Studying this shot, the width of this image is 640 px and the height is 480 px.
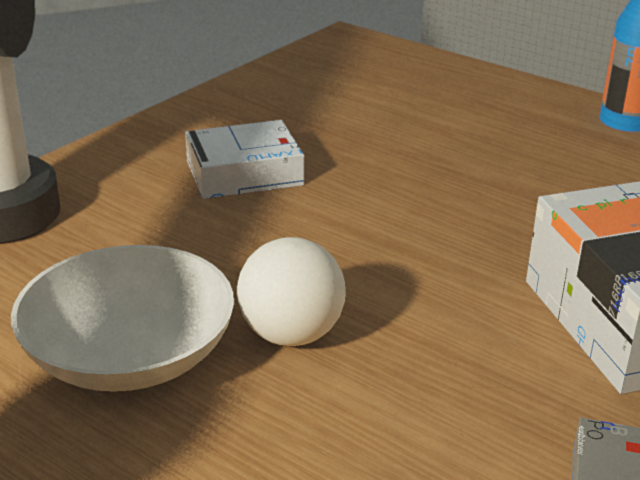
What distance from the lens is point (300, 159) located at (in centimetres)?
78.6

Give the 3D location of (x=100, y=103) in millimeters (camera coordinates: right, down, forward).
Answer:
(-615, -382, 2805)

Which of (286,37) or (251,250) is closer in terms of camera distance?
(251,250)

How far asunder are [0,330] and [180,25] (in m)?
2.820

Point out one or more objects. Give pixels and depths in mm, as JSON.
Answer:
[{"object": "ball", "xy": [291, 291], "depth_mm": 585}, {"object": "bowl", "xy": [123, 316], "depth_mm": 643}]

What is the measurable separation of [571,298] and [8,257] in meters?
0.387

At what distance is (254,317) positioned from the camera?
597 millimetres

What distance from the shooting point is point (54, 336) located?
0.614 meters

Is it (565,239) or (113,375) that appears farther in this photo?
(565,239)

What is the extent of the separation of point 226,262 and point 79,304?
113 mm

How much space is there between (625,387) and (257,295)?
223 mm

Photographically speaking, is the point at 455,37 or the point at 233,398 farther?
the point at 455,37

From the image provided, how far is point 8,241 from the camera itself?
0.718 meters

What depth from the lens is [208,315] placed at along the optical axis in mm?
626

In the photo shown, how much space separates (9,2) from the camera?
652 millimetres

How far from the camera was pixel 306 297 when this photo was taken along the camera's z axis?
58.6 cm

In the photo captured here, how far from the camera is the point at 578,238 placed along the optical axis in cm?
61.1

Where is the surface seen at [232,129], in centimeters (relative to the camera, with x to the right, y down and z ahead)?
(-7.2, -9.1, 82.0)
